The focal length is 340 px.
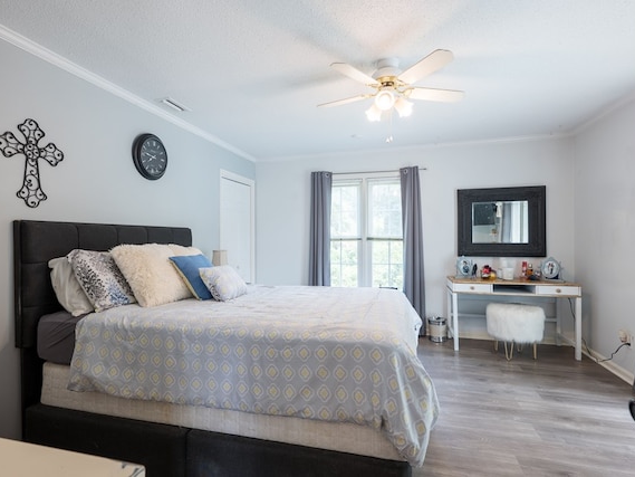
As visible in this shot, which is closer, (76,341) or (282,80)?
(76,341)

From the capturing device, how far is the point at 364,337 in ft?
5.12

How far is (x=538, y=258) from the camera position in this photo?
424 centimetres

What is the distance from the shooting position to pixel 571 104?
324 centimetres

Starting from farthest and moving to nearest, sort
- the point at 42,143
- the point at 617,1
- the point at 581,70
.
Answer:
1. the point at 581,70
2. the point at 42,143
3. the point at 617,1

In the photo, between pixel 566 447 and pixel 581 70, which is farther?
pixel 581 70

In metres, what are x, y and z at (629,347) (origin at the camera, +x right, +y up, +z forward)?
(2.77, -0.97, 3.04)

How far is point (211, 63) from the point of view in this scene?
2339 millimetres

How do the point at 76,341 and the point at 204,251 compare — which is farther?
the point at 204,251

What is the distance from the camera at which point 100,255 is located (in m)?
2.17

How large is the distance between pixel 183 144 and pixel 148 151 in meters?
0.56

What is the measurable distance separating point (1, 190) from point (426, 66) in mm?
2617

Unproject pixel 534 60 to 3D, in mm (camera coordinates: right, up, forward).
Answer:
(1518, 1246, 2393)

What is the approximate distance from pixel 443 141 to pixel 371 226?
57.1 inches

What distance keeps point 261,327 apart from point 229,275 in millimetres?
975

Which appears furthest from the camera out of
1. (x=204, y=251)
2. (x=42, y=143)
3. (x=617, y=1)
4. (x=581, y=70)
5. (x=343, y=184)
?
(x=343, y=184)

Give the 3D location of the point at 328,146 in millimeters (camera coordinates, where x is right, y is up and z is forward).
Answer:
(148, 1248, 4576)

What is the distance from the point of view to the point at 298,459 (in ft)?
5.05

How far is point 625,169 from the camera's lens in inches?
122

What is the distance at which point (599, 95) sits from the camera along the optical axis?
3042 millimetres

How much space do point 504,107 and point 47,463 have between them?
391cm

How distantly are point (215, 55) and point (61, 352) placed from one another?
2.08 metres

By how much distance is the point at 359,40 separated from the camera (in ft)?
6.90
